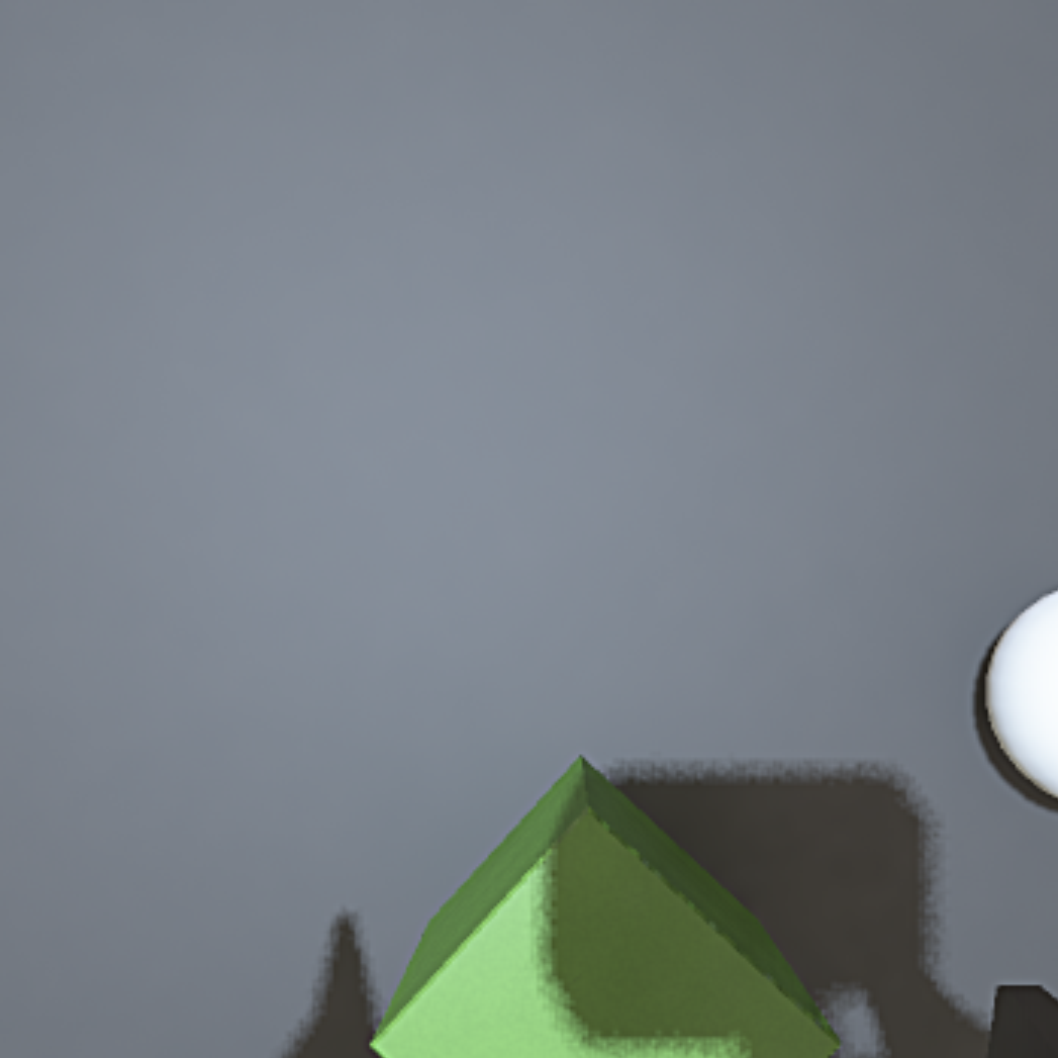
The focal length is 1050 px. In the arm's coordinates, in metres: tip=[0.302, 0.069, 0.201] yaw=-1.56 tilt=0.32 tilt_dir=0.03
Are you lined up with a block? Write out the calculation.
Block: pixel (601, 995)
Where the gripper would land: (508, 790)
Gap right in the picture ~ 0.016 m
Gap up in the picture ~ -0.017 m
Picture right, in the arm's axes = (cos(yaw), sin(yaw)) = (cos(-1.56), sin(-1.56)) = (0.011, -1.000)
Picture up, in the arm's axes = (-sin(yaw), cos(yaw)) = (1.000, 0.011)
Move = gap right * picture right + gap up * picture up = 0.016 * (0.011, -1.000) + (-0.017) * (1.000, 0.011) = (-0.017, -0.016) m
Goal = tip + move = (0.302, 0.069) + (-0.017, -0.016) = (0.285, 0.053) m
Length of the move = sqrt((-0.017)**2 + (-0.016)**2) = 0.023 m
Lined up (within 0.02 m)? 0.023 >= 0.02, so no
